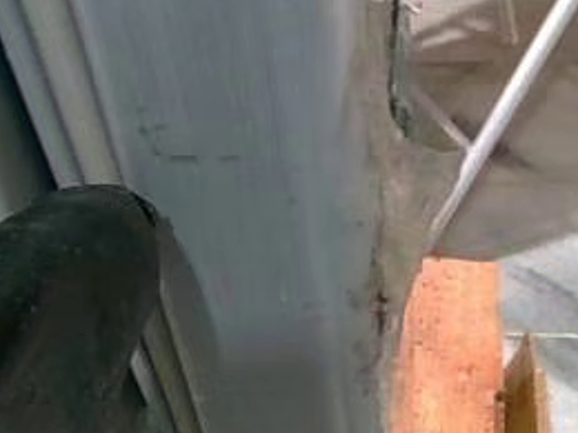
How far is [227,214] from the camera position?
0.103 m

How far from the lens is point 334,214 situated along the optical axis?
0.107 meters

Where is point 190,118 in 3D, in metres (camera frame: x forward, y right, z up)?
(0.095, -0.010, 0.010)

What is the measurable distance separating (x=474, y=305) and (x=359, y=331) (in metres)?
0.729

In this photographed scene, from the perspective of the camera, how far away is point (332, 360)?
0.120 m

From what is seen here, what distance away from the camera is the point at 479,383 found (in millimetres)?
771

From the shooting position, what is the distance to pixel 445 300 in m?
0.832

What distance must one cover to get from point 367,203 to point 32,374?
5.3cm

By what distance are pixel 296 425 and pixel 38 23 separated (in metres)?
0.068

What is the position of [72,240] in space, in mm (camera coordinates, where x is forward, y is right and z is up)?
(86, -20, -2)

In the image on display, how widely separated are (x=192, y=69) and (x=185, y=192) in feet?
0.053

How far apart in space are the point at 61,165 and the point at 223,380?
38 millimetres

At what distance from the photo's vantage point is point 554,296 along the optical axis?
1.040 meters

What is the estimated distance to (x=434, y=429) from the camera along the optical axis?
0.744 m

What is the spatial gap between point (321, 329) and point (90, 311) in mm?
37

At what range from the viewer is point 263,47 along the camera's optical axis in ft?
0.295

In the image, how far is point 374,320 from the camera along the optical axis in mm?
121

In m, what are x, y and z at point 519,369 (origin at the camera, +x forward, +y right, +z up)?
(0.939, 0.242, -0.161)
